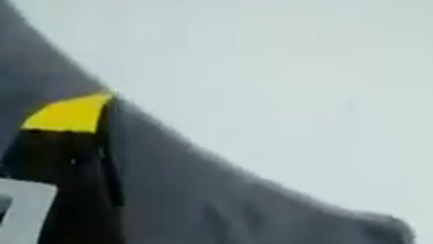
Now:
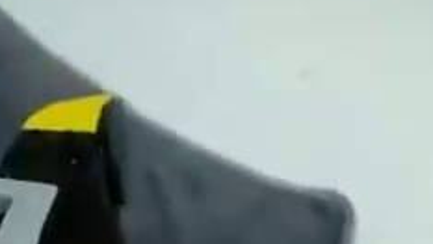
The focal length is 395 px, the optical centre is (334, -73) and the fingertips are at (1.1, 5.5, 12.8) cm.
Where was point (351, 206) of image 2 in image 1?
[410, 231]
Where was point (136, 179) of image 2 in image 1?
[192, 211]
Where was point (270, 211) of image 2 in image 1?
[328, 238]
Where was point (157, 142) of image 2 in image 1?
[214, 174]
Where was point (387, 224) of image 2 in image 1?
out of view
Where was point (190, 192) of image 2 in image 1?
[250, 225]
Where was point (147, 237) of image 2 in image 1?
out of view
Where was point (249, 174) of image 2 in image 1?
[307, 202]
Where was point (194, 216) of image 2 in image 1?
out of view
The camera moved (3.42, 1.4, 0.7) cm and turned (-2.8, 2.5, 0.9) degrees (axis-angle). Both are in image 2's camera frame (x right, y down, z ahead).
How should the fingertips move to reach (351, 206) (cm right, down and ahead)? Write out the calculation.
Match in image 1: (410, 231)
Lens distortion: too large to triangulate
Depth by eye ≈ 23.4 cm
Right of the camera ≈ 1.2 cm
Down from the camera ≈ 20.2 cm
From the fingertips = (right, down, depth) - fingertips = (1.2, 20.2, 23.4) - (1.1, 5.5, 12.8) = (0.1, 14.7, 10.6) cm
Would the fingertips close on that exact spot? no
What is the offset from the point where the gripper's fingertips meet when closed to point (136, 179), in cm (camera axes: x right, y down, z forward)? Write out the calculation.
Match in image 1: (192, 211)
Lens distortion: too large to triangulate
Depth by eye ≈ 21.7 cm
Right of the camera ≈ -14.4 cm
Down from the camera ≈ 18.4 cm
From the fingertips = (right, down, depth) - fingertips = (-14.4, 18.4, 21.7) - (1.1, 5.5, 12.8) = (-15.5, 12.9, 8.9) cm
Would the fingertips close on that exact spot? no
